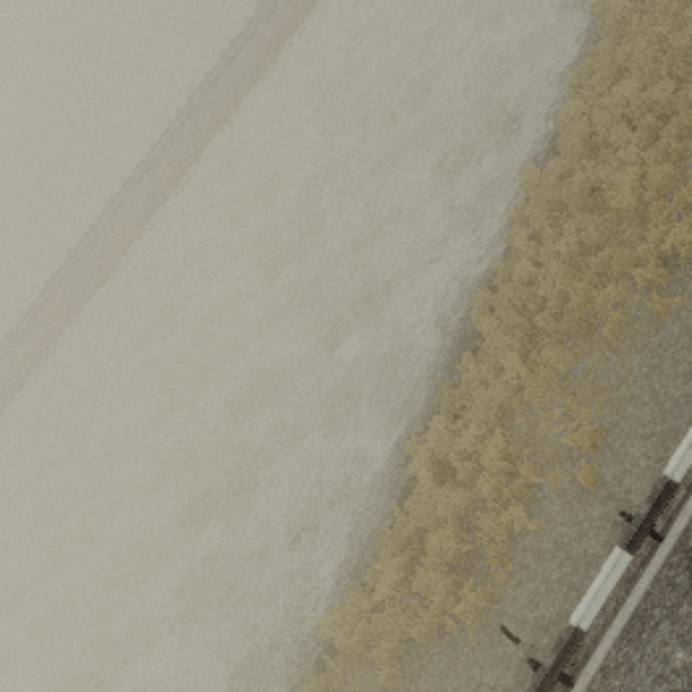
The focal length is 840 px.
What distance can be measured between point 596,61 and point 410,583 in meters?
10.3

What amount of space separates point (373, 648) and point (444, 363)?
16.3ft

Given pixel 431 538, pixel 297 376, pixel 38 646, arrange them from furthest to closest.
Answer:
pixel 38 646 → pixel 297 376 → pixel 431 538

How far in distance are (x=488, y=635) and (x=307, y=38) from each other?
27.3m

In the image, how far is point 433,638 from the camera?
43.6 ft

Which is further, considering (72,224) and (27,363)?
(72,224)

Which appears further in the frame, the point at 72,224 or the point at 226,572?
the point at 72,224

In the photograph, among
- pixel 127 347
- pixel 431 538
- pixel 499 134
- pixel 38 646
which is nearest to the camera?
pixel 431 538

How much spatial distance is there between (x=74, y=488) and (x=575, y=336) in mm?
19988

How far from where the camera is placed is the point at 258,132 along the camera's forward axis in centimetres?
3258

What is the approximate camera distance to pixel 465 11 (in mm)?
23479

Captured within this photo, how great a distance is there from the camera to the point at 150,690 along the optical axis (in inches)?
775

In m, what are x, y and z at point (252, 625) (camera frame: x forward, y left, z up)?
(17.74, 1.65, -5.04)

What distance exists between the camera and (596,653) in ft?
35.7

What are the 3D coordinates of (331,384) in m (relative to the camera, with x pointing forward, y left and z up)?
(19.65, 0.26, -0.69)

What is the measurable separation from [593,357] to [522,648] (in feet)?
13.6

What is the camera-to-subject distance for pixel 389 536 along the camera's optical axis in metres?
14.7

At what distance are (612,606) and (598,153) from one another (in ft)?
26.5

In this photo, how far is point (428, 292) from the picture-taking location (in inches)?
714

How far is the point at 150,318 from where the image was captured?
31560mm

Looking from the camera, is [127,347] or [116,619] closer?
[116,619]
